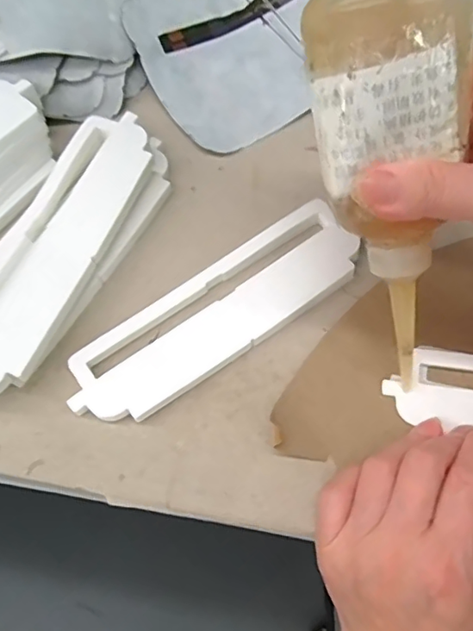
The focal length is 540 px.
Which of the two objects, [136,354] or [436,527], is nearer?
[436,527]

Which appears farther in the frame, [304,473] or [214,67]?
[214,67]

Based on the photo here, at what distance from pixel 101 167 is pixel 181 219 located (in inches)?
2.16

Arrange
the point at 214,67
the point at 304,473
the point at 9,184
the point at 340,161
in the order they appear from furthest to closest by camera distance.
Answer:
the point at 214,67 > the point at 9,184 > the point at 304,473 > the point at 340,161

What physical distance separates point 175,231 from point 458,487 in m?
0.21

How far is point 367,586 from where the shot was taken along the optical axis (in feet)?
0.77

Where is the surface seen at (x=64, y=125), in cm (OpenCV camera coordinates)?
(-11.2, -12.3, 36.4)

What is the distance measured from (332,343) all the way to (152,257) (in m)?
0.12

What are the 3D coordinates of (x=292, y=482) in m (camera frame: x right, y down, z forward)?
(0.029, 0.086, 0.272)

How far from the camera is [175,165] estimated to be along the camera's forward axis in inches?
13.86

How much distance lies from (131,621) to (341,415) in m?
0.82

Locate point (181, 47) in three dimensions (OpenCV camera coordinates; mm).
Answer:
(-37, -181, 379)

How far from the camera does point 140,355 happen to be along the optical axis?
29.9 cm

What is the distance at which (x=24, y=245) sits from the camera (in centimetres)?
31.5

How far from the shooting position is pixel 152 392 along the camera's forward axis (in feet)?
0.94

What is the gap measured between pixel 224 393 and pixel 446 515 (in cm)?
12.6

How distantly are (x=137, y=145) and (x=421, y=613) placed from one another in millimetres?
288

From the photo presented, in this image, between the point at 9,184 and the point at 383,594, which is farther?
the point at 9,184

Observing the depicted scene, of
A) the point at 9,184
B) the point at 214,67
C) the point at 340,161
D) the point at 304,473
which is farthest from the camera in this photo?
the point at 214,67

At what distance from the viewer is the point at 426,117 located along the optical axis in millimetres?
207

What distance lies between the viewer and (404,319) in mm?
268

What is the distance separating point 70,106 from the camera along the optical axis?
14.11 inches

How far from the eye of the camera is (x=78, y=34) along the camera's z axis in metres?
0.35
